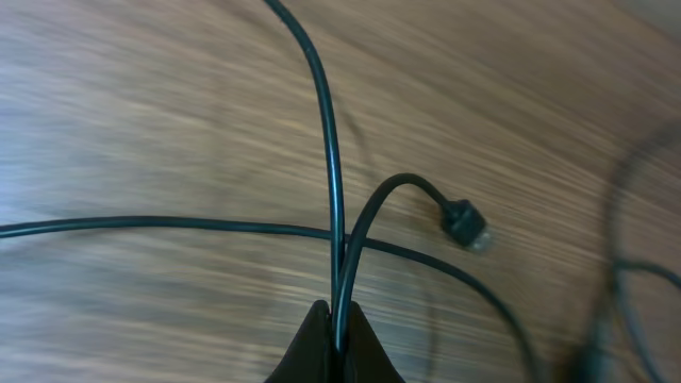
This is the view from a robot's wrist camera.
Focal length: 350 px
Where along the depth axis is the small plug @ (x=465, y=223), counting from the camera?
6.1 in
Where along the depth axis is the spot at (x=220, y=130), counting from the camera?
5.1 in
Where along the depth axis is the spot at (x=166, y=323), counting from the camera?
4.4 in
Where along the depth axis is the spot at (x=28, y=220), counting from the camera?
4.1 in
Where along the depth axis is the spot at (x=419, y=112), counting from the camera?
6.5 in
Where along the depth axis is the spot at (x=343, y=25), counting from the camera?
6.2 in
